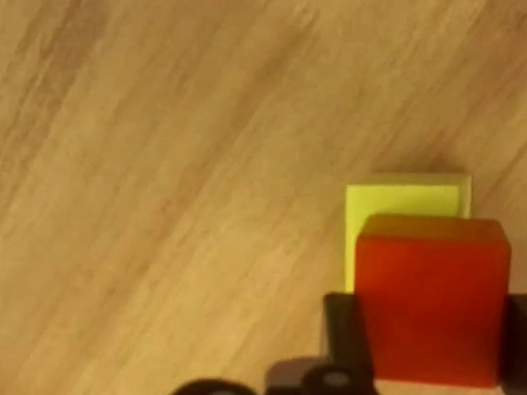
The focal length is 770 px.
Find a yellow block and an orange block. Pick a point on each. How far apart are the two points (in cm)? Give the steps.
Yellow block: at (389, 193), depth ~ 19.2 cm
Orange block: at (431, 261), depth ~ 16.9 cm
Gap across the image ~ 1.8 cm
Depth gap = 19.2 - 16.9 = 2.3 cm
Total distance = sqrt(gap across the image**2 + depth gap**2) = sqrt(1.8**2 + 2.3**2) = 2.9 cm
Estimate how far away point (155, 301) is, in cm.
23.5
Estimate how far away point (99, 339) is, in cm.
24.0
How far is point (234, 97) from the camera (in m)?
0.218
